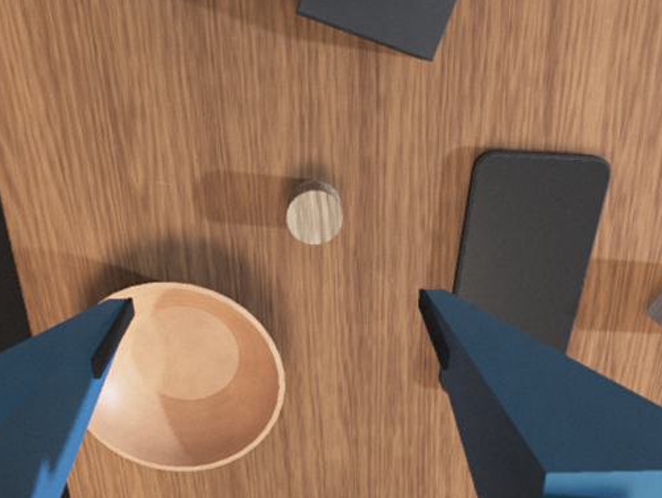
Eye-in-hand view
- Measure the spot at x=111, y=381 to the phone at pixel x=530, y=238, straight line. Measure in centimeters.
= 25.7
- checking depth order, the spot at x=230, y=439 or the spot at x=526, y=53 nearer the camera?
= spot at x=526, y=53
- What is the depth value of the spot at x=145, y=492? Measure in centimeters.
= 38.1
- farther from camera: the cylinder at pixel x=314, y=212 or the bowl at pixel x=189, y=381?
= bowl
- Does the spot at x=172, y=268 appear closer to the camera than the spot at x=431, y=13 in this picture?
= no
